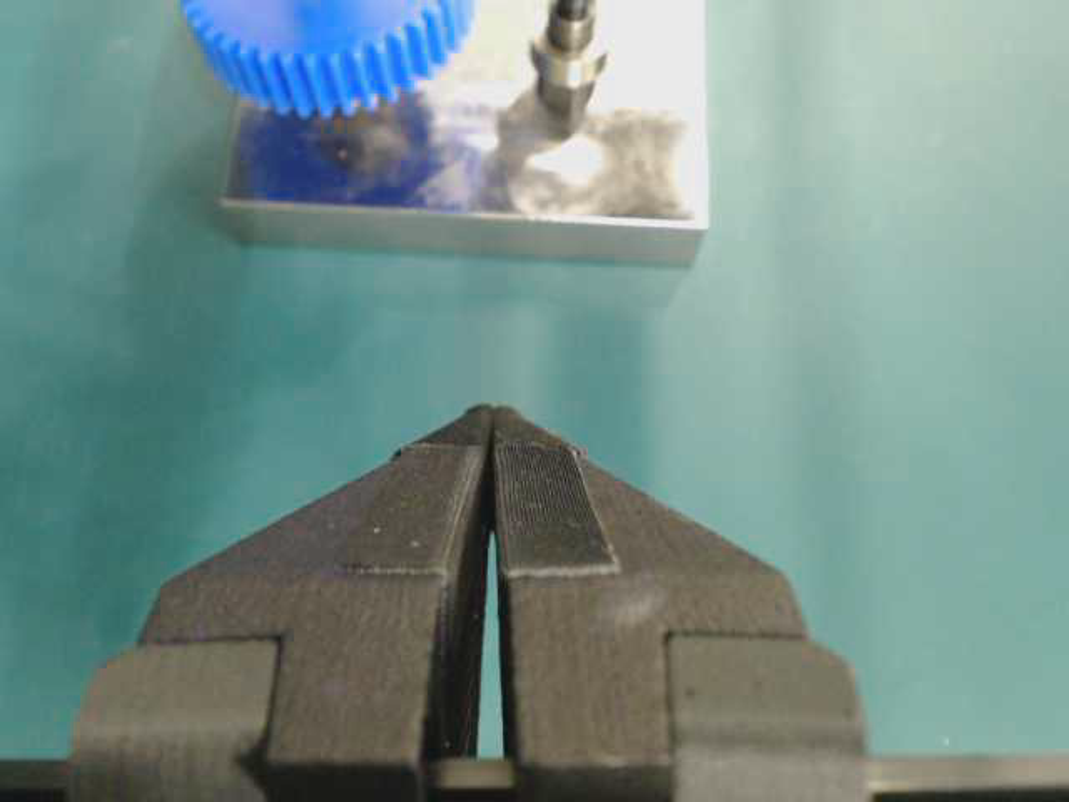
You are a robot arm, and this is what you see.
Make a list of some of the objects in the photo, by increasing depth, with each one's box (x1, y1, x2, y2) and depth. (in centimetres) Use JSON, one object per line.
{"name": "blue plastic gear", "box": [180, 0, 474, 117], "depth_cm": 27.2}
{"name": "silver metal block", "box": [222, 0, 710, 264], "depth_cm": 33.1}

